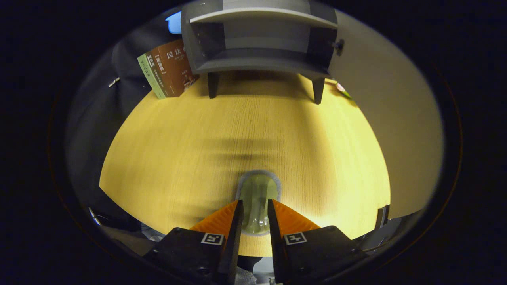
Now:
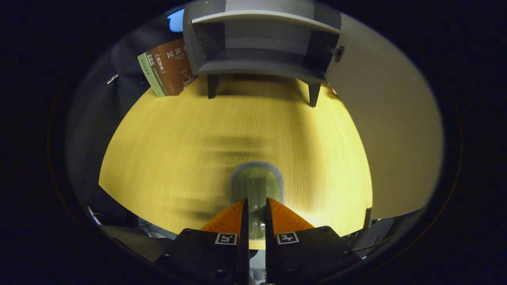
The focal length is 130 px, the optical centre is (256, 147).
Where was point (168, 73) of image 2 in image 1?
[168, 73]
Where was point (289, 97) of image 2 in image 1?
[292, 95]
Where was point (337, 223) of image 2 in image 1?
[348, 226]
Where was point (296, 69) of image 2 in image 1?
[297, 64]
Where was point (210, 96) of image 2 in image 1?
[211, 96]
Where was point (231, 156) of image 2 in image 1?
[233, 159]
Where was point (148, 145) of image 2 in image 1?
[149, 148]
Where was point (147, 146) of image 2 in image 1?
[147, 149]
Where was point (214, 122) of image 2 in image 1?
[216, 123]
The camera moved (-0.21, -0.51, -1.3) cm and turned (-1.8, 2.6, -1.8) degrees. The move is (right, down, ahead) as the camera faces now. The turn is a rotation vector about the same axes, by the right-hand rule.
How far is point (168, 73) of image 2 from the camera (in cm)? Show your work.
Same point in image 1: (168, 73)
Lens distortion: too large to triangulate
Estimated depth ≈ 16.6 cm
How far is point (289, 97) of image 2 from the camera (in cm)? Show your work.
Same point in image 1: (292, 95)
Lens distortion: too large to triangulate
Estimated depth ≈ 24.2 cm
